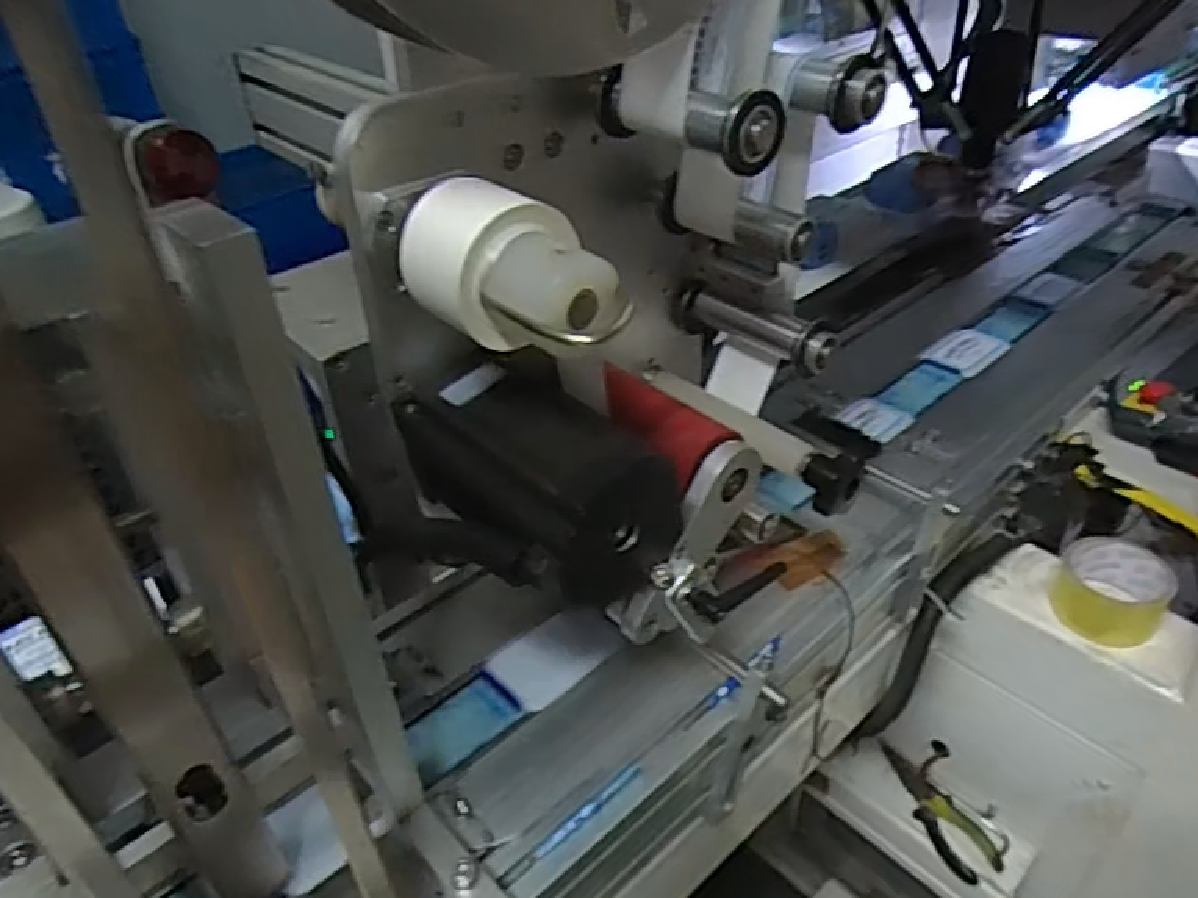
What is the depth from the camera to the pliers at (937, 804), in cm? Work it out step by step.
Edge pixels: (882, 740), (977, 885)
Physical size across the line of sight ≈ 18.2 cm
Size in pixels = √((977 − 882)² + (885 − 740)²) = 173 px
Focal length ≈ 870 px
Depth = focal length × physical size / size in pixels = 870 × 18.2 / 173 = 91.5 cm
